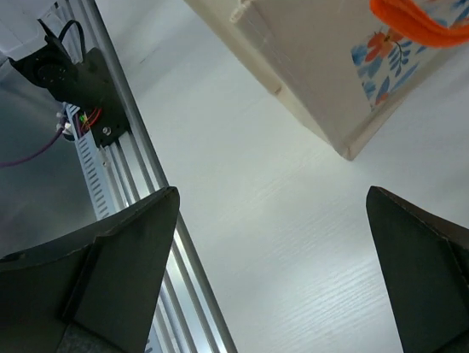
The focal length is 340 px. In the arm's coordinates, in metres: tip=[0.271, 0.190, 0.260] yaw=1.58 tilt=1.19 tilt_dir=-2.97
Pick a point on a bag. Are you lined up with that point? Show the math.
Bag: at (306, 46)
Where the gripper would land, going straight down: (357, 228)
Offset right in the picture ~ 0.008 m, after correcting for the viewing angle (in raw pixels, the point is left of the landing spot)
Offset up in the picture ~ 0.098 m
Picture right, in the arm's axes = (cos(yaw), sin(yaw)) = (cos(1.58), sin(1.58)) = (-0.009, 1.000)
Picture up, in the arm's axes = (-sin(yaw), cos(yaw)) = (-1.000, -0.009)
Move = offset right * picture right + offset up * picture up = 0.008 * (-0.009, 1.000) + 0.098 * (-1.000, -0.009) = (-0.098, 0.007) m
Target = tip + move = (0.271, 0.190) + (-0.098, 0.007) = (0.173, 0.197) m
Length of the move = sqrt((-0.098)**2 + 0.007**2) = 0.098 m
Lined up (within 0.02 m)? 0.098 >= 0.02, so no
